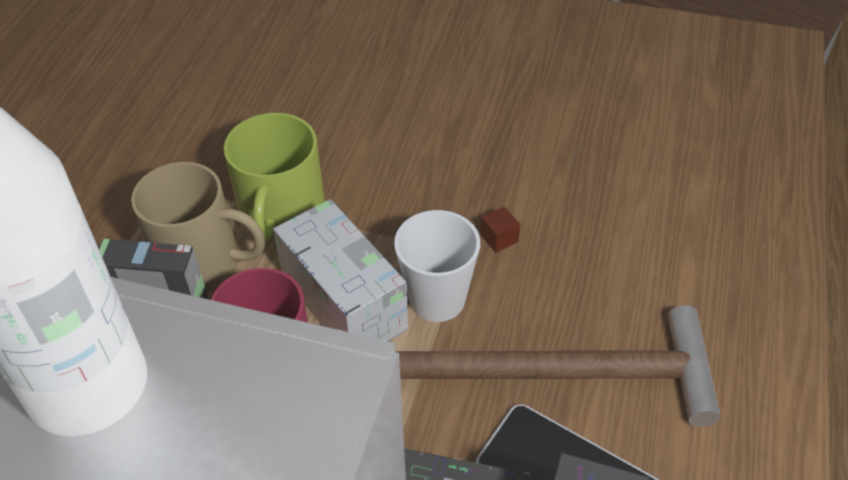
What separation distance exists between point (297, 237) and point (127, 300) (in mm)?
364

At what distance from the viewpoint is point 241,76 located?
1.12 metres

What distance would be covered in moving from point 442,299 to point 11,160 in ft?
1.79

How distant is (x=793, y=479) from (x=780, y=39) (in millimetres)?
596

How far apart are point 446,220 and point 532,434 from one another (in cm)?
20.8

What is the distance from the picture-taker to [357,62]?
1.14 meters

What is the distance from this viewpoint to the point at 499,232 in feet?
3.04

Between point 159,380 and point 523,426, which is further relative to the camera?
point 523,426

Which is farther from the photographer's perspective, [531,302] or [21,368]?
[531,302]

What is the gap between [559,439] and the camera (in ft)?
2.63

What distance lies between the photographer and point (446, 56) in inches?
45.08

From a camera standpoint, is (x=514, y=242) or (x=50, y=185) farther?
(x=514, y=242)

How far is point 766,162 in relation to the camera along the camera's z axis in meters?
1.02

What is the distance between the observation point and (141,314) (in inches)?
19.56

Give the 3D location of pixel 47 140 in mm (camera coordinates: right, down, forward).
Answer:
(-421, -111, 1056)

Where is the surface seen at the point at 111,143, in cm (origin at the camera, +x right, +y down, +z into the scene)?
(-34.8, -10.7, 105.2)

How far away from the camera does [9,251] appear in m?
0.35

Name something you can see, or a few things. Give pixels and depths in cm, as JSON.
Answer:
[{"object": "mug", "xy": [204, 233], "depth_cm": 85.9}]
